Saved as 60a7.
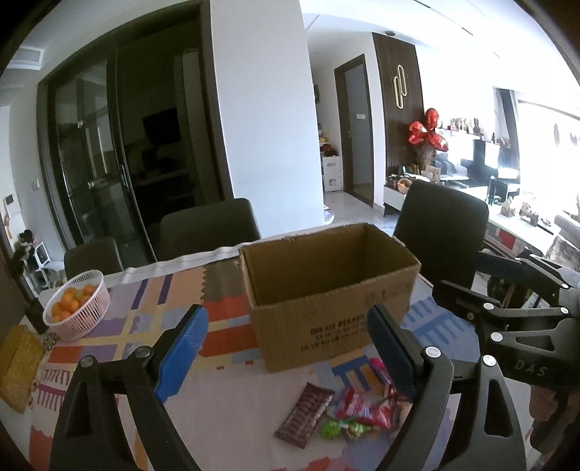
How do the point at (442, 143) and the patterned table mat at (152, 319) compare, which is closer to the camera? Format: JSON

{"result": "patterned table mat at (152, 319)"}

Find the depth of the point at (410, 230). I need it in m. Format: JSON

{"result_m": 0.8}

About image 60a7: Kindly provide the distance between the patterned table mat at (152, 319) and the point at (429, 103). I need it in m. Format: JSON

{"result_m": 3.3}

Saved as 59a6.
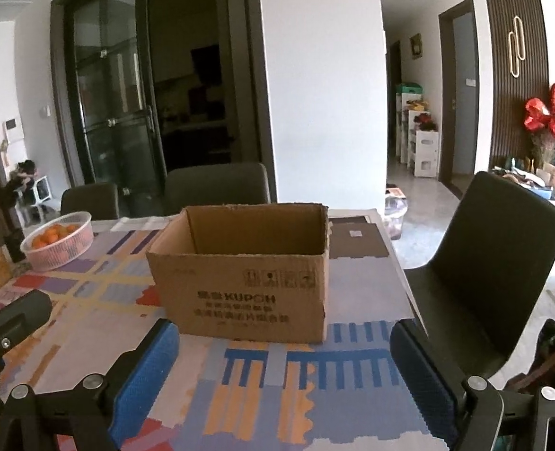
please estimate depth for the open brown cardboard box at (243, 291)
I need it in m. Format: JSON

{"result_m": 0.3}

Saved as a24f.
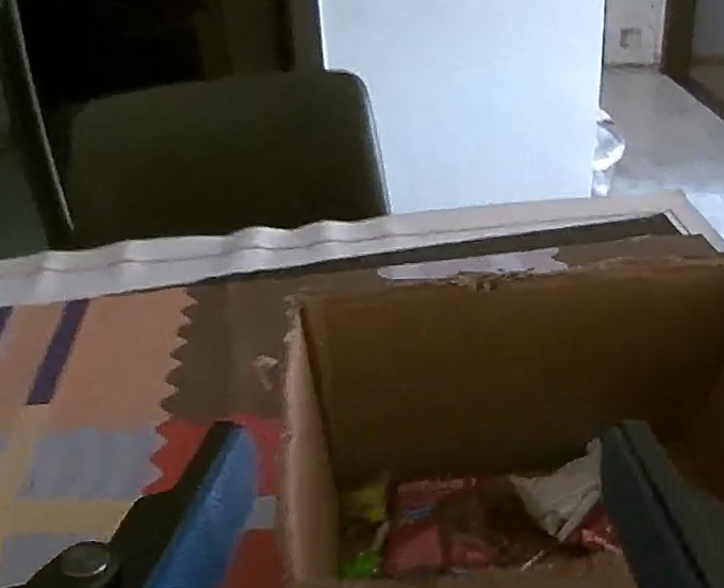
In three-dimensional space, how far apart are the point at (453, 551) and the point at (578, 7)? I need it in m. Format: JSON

{"result_m": 1.2}

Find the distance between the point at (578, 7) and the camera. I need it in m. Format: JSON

{"result_m": 1.2}

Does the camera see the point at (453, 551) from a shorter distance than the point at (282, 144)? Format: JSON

{"result": true}

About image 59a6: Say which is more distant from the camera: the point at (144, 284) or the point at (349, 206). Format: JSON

{"result": "point at (349, 206)"}

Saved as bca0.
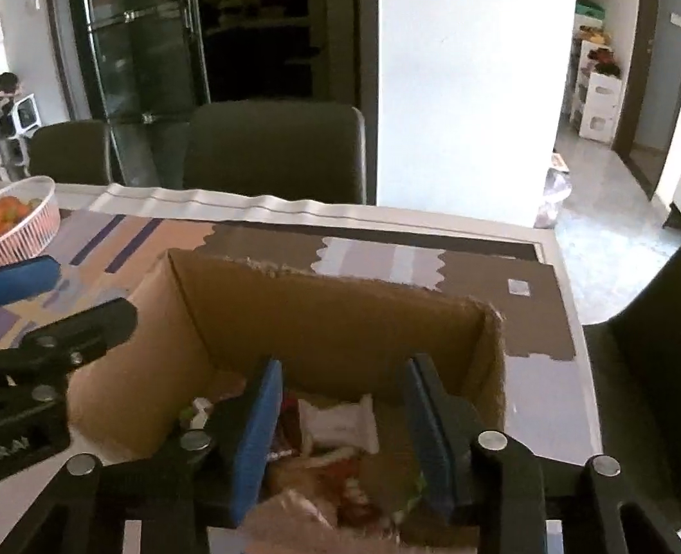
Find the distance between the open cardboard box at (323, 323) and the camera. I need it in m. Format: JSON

{"result_m": 0.3}

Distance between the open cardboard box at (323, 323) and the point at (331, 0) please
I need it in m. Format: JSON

{"result_m": 1.4}

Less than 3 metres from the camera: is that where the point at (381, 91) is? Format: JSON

{"result": true}

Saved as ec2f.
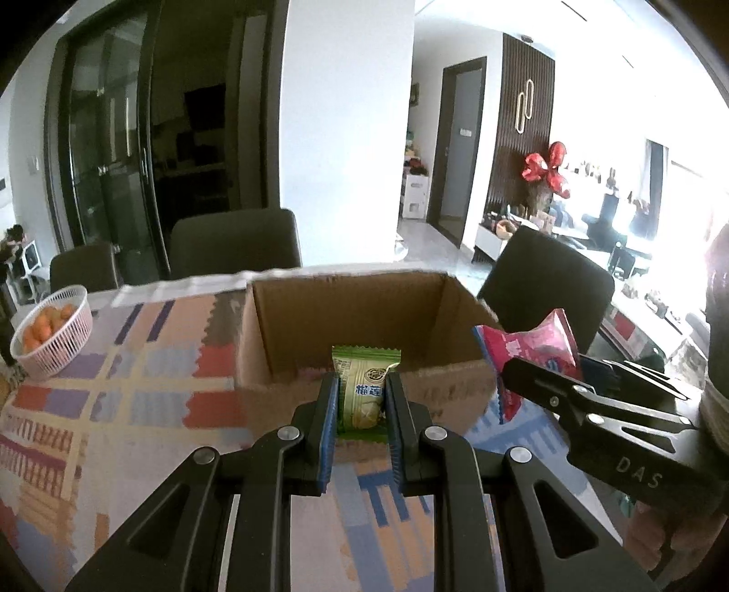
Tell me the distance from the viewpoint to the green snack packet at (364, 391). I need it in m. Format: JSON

{"result_m": 0.1}

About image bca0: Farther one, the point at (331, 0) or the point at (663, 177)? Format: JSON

{"result": "point at (663, 177)"}

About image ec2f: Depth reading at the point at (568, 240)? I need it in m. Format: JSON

{"result_m": 2.4}

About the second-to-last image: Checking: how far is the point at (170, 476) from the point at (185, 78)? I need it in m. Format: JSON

{"result_m": 1.7}

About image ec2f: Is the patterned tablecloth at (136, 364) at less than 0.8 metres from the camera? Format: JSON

{"result": true}

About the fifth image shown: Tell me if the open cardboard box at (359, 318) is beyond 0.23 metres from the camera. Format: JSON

{"result": true}

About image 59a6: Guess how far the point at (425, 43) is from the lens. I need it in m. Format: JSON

{"result_m": 3.0}

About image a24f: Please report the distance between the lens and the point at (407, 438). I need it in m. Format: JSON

{"result_m": 0.3}

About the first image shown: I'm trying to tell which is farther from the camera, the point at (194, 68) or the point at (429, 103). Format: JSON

{"result": "point at (429, 103)"}

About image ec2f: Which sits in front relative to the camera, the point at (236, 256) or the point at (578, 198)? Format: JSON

{"result": "point at (236, 256)"}

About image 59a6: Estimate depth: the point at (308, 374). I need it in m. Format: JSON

{"result_m": 0.3}

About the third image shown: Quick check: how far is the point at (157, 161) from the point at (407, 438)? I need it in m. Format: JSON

{"result_m": 0.5}

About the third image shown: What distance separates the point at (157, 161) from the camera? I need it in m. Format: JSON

{"result_m": 0.7}

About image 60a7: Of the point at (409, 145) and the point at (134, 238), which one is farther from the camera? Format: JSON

{"result": "point at (409, 145)"}

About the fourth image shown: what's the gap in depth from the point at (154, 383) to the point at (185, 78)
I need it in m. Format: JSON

{"result_m": 1.2}

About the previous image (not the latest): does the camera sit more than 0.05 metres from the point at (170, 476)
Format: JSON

{"result": true}

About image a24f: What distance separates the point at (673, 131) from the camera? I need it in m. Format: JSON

{"result_m": 2.5}

